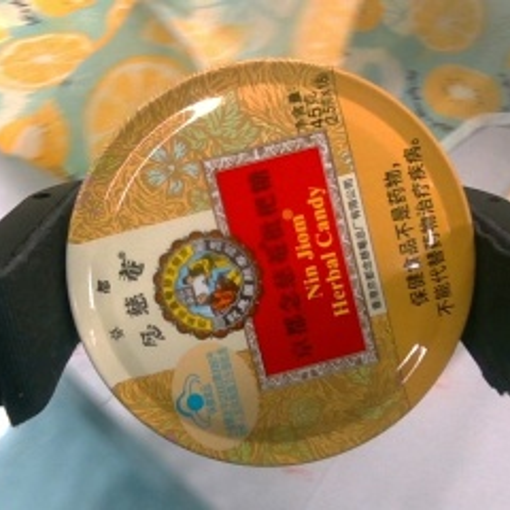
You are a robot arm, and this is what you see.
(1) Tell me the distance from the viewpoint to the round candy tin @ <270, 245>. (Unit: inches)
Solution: Approximately 2.9 inches.
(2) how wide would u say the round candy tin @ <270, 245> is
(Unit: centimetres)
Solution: Approximately 6.6 centimetres.
